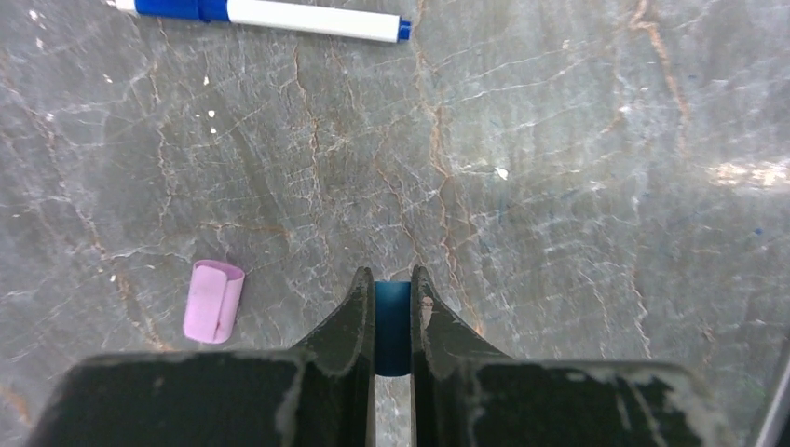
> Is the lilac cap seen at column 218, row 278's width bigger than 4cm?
No
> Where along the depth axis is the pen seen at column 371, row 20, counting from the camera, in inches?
About 6.2in
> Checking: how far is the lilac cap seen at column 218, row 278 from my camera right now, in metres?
About 0.184m
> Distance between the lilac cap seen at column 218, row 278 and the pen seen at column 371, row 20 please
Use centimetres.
About 13.0cm
